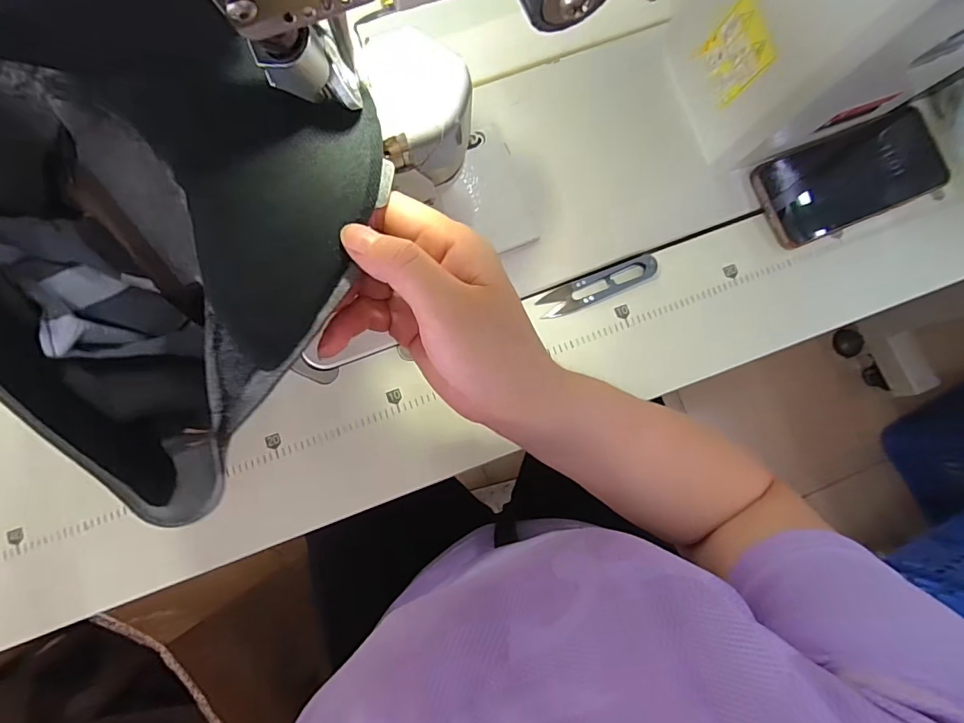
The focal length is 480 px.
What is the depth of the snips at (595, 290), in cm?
38.9
